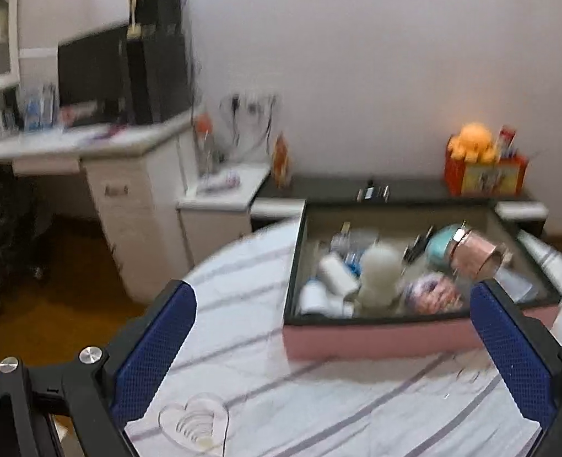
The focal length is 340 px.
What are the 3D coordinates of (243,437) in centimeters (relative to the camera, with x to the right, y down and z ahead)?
(-3.6, 17.1, 23.9)

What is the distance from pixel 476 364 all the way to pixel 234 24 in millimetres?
1459

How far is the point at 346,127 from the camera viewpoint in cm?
139.3

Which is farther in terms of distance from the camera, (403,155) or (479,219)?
(403,155)

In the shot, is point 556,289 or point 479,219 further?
point 479,219

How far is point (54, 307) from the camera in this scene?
54.80 inches

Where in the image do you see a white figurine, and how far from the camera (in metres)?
[381, 274], 0.337 metres

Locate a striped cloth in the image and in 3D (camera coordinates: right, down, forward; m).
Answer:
(338, 429), at (0.040, 0.164, 0.239)

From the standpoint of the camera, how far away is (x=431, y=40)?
1130 millimetres

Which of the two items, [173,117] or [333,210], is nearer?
[333,210]

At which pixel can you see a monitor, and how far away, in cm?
[96, 81], 133.9 cm

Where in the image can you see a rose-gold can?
[481,258]

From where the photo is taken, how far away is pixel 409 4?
1073 mm

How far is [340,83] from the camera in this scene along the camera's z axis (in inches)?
51.37

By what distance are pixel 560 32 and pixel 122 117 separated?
203.6cm

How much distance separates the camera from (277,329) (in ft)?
1.140

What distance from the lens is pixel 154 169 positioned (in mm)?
1142

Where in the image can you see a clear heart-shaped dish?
(195, 426)

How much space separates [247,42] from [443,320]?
1373mm

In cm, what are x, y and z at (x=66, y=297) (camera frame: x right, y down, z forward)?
(-109.0, 38.0, 145.1)

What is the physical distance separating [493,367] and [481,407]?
0.049m

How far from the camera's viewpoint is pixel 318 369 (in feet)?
0.975
